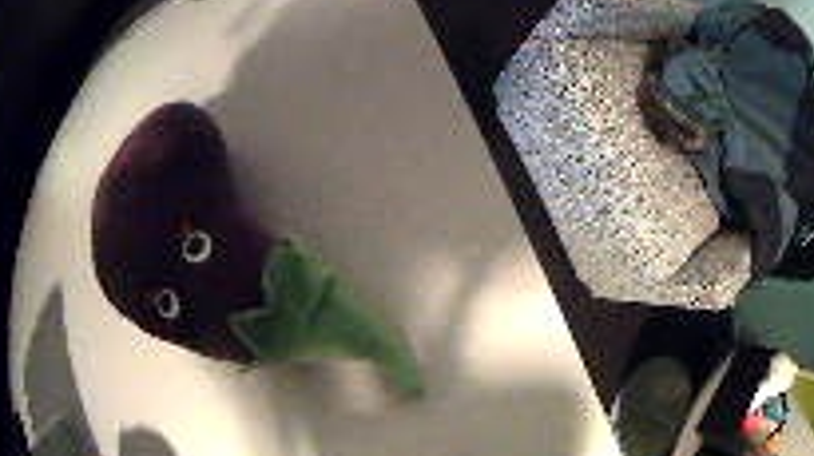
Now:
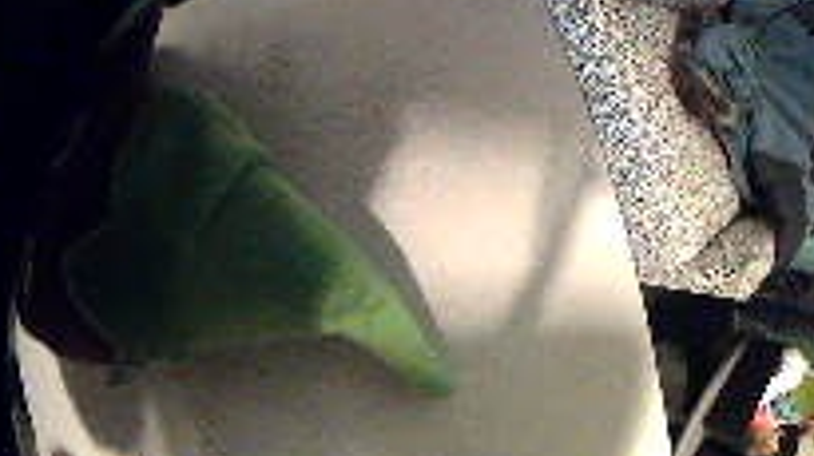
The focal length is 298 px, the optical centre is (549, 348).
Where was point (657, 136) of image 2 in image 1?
[629, 167]
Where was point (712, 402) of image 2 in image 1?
[705, 409]
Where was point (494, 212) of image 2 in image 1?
[458, 286]
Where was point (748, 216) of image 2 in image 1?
[726, 230]
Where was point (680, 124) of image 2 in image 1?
[652, 153]
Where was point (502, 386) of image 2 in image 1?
[471, 387]
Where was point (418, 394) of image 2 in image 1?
[421, 391]
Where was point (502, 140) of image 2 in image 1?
[459, 243]
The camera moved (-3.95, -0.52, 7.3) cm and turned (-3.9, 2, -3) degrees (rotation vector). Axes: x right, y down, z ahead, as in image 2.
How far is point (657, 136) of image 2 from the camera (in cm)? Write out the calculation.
In image 1: (629, 167)
Lens distortion: too large to triangulate
Depth by eye: about 51.3 cm
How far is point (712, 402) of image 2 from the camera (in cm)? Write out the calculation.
In image 1: (705, 409)
Lens distortion: too large to triangulate
Depth by eye: about 85.0 cm
